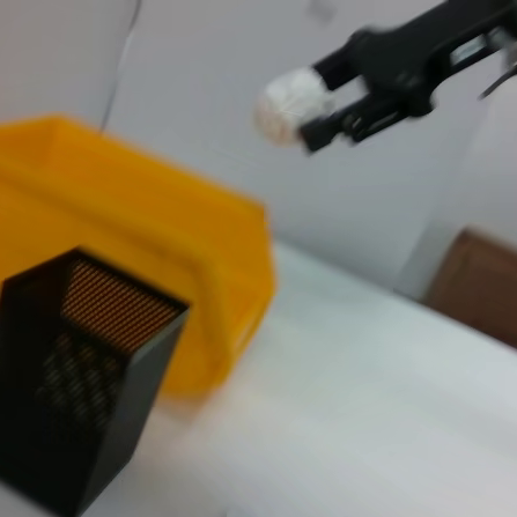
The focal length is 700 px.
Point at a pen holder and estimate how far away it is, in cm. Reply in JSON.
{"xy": [82, 340], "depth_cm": 31.2}
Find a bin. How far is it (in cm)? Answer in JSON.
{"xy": [49, 185], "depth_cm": 42.7}
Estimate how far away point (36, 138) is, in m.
0.52
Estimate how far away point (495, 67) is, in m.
0.73
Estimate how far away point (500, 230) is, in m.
2.62
